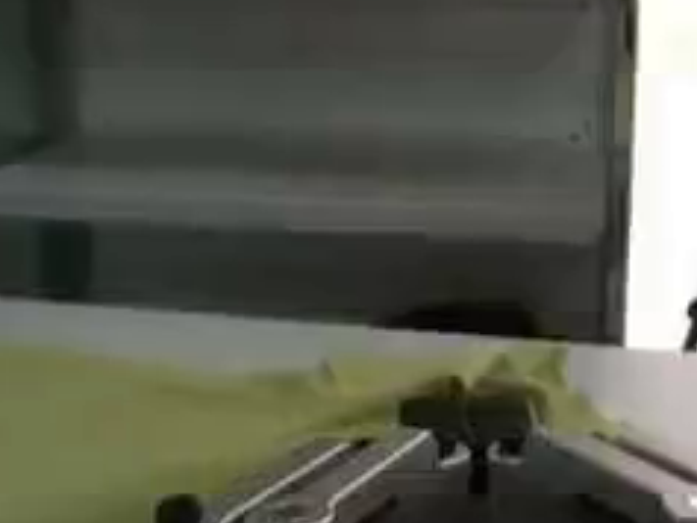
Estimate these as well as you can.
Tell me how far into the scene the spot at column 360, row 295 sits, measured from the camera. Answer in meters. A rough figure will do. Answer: 1.57
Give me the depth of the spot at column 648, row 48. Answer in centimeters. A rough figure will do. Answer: 147
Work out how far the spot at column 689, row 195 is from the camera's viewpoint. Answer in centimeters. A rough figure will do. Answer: 151
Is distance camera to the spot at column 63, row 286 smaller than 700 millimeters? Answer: No
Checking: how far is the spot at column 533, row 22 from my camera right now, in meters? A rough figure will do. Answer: 1.41
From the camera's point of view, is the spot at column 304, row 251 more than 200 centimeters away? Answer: No
